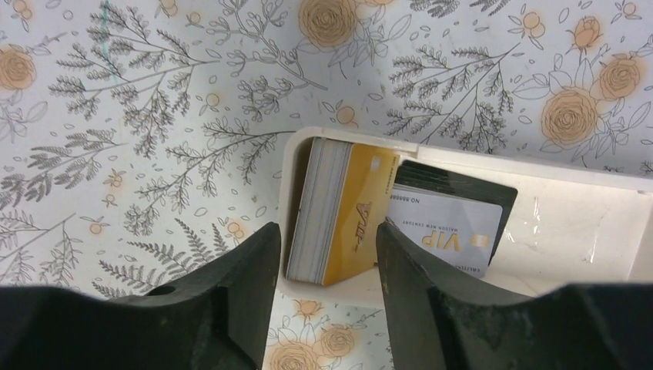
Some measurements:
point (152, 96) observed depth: 0.23 m
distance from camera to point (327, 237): 0.19 m
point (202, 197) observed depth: 0.25 m
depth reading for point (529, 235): 0.25 m
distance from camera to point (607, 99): 0.23 m
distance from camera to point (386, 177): 0.20 m
